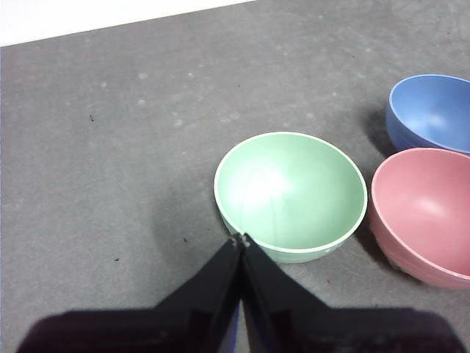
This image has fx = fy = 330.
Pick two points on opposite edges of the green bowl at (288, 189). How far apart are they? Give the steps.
Actual size ≈ 14.9 cm
Edges: (226, 154), (352, 232)
Size in pixels = √((352 - 226)² + (232 - 154)²) = 148 px
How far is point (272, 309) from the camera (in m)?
0.077
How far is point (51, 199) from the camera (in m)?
0.412
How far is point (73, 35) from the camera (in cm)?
67.6
